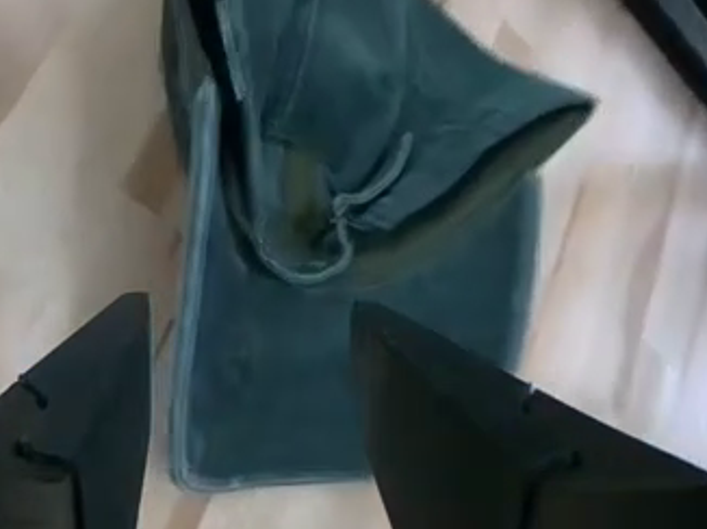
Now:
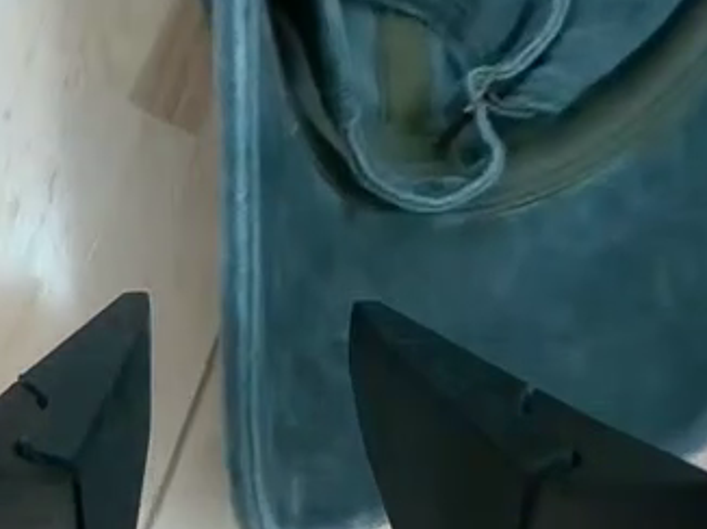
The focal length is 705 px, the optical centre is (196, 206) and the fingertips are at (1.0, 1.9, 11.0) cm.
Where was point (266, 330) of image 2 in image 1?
[195, 345]
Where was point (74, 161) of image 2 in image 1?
[80, 223]
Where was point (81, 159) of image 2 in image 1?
[85, 223]
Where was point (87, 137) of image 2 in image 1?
[89, 207]
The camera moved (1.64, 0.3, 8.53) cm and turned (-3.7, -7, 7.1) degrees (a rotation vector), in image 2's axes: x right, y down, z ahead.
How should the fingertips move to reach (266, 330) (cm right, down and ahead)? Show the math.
Match in image 1: (195, 345)
Lens distortion: small
Corrected for the turn = (195, 345) rotated by (3.7, 7, -7.1) degrees = (295, 293)
Parallax in y = 293 - 330 = -37 px
Pixels from centre = 293 - 206 = 87 px
Depth = (focal length * move down - pixels from centre * move ahead) / parallax = (705 * 0.3 - 87 * 8.53) / (-37) = (211.5 - 742.11) / (-37) = -530.61 / (-37) = 14.3 cm
Right of the camera = (x - centre x) * depth / focal length = (266 - 196) * 14.3 / 705 = 1.4 cm
Down from the camera = (y - centre y) * depth / focal length = (330 - 206) * 14.3 / 705 = 2.5 cm
From the fingertips = (right, down, depth) - fingertips = (1.4, 2.5, 14.3) - (1.0, 1.9, 11.0) = (0.4, 0.6, 3.3) cm
Between the fingers? no
